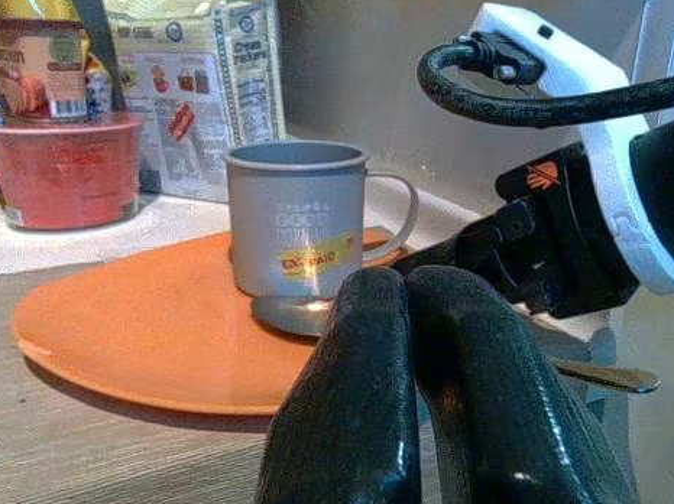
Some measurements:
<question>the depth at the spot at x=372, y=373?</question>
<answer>Approximately 6.6 centimeters</answer>
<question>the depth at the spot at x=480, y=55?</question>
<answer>Approximately 18.1 centimeters</answer>
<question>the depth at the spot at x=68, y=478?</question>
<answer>Approximately 19.9 centimeters</answer>
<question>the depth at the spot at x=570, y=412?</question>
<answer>Approximately 6.2 centimeters</answer>
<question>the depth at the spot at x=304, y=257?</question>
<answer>Approximately 30.6 centimeters</answer>
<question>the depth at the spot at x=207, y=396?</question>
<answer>Approximately 23.0 centimeters</answer>
